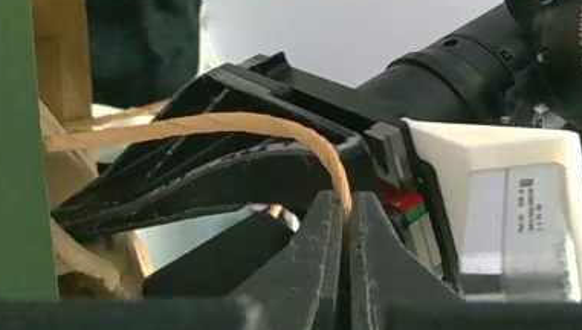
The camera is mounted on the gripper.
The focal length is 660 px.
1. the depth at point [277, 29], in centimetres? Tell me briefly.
Point [277, 29] lies at roughly 91.8 centimetres from the camera.
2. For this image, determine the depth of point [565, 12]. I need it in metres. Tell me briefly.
The distance between the lens and point [565, 12] is 0.197 metres.
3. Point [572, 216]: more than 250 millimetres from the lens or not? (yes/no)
No
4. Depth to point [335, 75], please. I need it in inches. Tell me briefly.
In this image, the depth of point [335, 75] is roughly 37.3 inches.
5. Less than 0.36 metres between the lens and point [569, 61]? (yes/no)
Yes
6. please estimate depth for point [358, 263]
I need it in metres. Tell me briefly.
The camera is separated from point [358, 263] by 0.099 metres.
